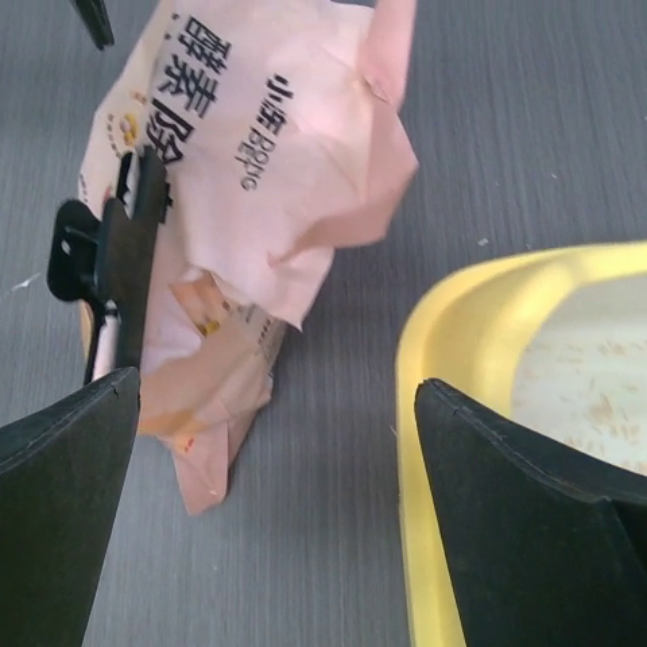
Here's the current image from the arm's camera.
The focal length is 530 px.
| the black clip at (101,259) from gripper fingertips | 76 mm |
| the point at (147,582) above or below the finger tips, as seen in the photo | below |
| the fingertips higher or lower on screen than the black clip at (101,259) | lower |
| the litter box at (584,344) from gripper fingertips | 308 mm |
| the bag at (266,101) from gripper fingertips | 147 mm |
